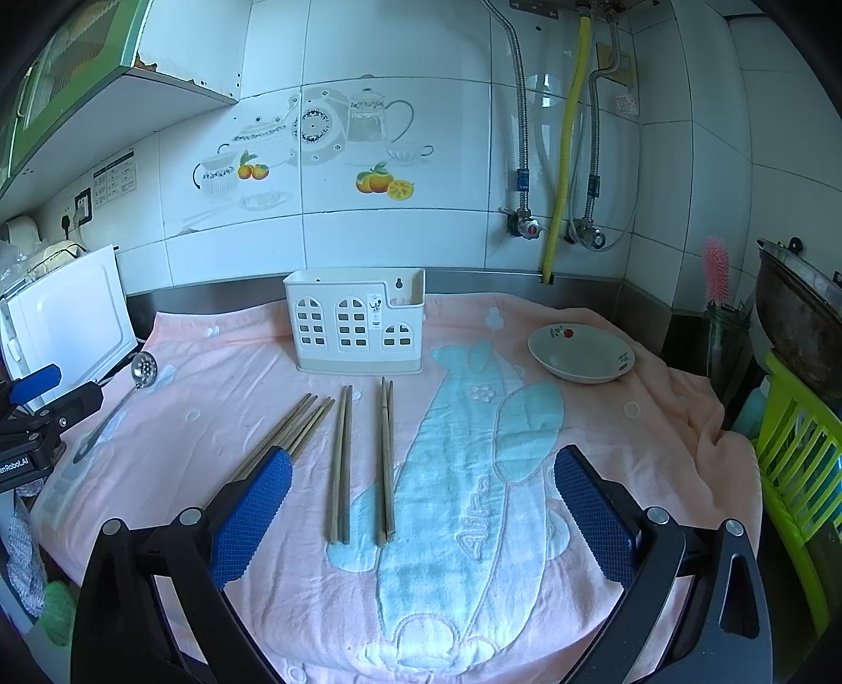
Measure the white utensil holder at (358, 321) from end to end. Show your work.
Physical size ~ 18.9 cm
Opposite edges: (290, 321), (422, 321)
Apparent size = 422 - 290 = 132 px
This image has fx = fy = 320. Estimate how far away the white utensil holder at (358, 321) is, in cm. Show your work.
Distance from the camera = focal length * physical size / apparent size = 320 * 18.9 / 132 = 45.8 cm
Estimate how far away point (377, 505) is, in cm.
28.0
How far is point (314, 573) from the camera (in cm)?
21.2
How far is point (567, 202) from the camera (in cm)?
49.9
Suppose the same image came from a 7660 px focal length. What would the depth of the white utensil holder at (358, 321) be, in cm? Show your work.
Distance from the camera = focal length * physical size / apparent size = 7660 * 18.9 / 132 = 1096.8 cm
